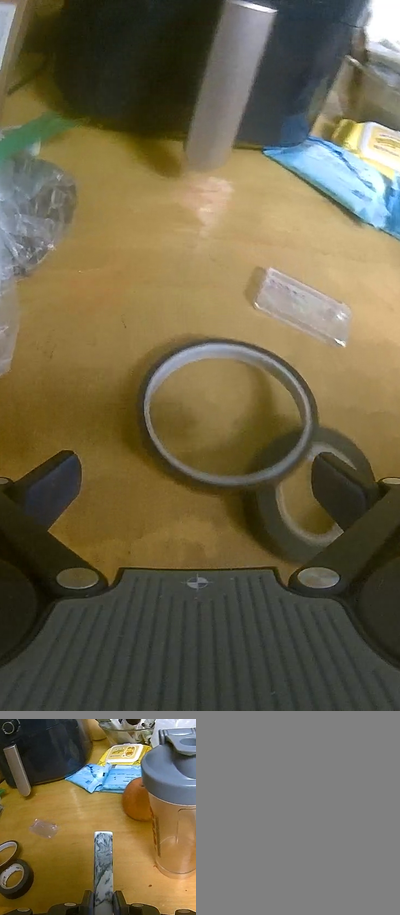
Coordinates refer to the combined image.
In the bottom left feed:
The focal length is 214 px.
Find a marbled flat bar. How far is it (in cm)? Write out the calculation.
Position in the image: (103, 863)
Edges: (93, 893), (113, 892)
Apparent size = sqrt((113 - 93)^2 + (893 - 892)^2) = 20 px
Physical size ≈ 1.3 cm
Depth = focal length * physical size / apparent size = 214 * 1.3 / 20 = 13.9 cm
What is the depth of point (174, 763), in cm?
17.2
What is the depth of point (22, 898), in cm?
33.7
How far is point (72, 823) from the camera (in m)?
0.428
